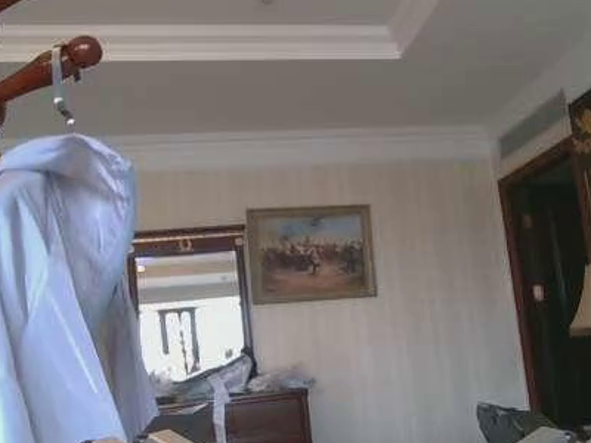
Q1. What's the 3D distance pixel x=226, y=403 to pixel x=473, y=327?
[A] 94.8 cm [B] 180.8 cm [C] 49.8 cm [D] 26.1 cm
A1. B

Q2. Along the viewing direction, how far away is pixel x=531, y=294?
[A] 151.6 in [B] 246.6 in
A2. A

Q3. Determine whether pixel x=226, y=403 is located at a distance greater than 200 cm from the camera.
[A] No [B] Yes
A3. B

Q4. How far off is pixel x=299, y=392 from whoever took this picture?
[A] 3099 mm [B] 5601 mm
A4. A

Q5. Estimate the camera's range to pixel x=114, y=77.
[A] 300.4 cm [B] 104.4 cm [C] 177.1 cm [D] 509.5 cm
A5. A

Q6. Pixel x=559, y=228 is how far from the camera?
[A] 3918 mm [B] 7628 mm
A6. A

